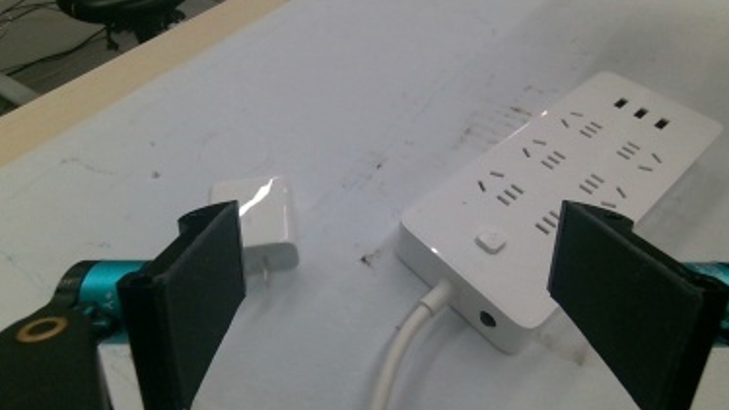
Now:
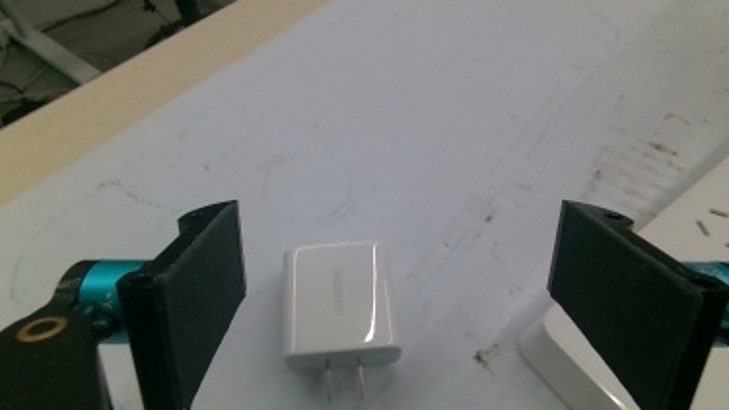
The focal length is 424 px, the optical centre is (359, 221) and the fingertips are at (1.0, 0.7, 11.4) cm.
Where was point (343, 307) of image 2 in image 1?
[251, 219]
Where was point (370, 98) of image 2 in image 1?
[289, 87]
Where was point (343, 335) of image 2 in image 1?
[249, 237]
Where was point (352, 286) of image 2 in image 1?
[257, 205]
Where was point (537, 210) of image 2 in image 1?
[417, 158]
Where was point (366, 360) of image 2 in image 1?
[271, 261]
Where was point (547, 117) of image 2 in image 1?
[431, 93]
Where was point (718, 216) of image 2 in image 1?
[538, 144]
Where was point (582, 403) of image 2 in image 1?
[434, 277]
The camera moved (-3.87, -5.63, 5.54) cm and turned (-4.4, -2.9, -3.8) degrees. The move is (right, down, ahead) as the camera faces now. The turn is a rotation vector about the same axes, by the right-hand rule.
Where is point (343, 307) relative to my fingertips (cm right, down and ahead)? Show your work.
In image 1: (251, 219)
Lens distortion: small
Without the rotation = (251, 219) rotated by (4.4, 2.9, 3.8) degrees = (275, 180)
Disparity in y = 180 - 307 = -127 px
Pixels from centre = 180 - 221 = -41 px
Depth = (focal length * move down - pixels from centre * move ahead) / disparity = (424 * (-5.63) - (-41) * 5.54) / (-127) = (-2387.12 - (-227.14)) / (-127) = -2159.98 / (-127) = 17.0 cm
Right of the camera = (x - centre x) * depth / focal length = (343 - 359) * 17.0 / 424 = -0.6 cm
Down from the camera = (y - centre y) * depth / focal length = (307 - 221) * 17.0 / 424 = 3.4 cm
Offset = (right, down, depth) - fingertips = (-0.6, 3.4, 17.0) - (1.0, 0.7, 11.4) = (-1.6, 2.7, 5.6) cm
Would closing now pinch that exact spot? no
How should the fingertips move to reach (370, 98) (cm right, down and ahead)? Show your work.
In image 1: (289, 87)
Lens distortion: small
Without the rotation = (289, 87) rotated by (4.4, 2.9, 3.8) degrees = (320, 47)
Disparity in y = 47 - 98 = -51 px
Pixels from centre = 47 - 221 = -174 px
Depth = (focal length * move down - pixels from centre * move ahead) / disparity = (424 * (-5.63) - (-174) * 5.54) / (-51) = (-2387.12 - (-963.96)) / (-51) = -1423.16 / (-51) = 27.9 cm
Right of the camera = (x - centre x) * depth / focal length = (370 - 359) * 27.9 / 424 = 0.7 cm
Down from the camera = (y - centre y) * depth / focal length = (98 - 221) * 27.9 / 424 = -8.1 cm
Offset = (right, down, depth) - fingertips = (0.7, -8.1, 27.9) - (1.0, 0.7, 11.4) = (-0.3, -8.8, 16.5) cm
Would closing now pinch that exact spot? no
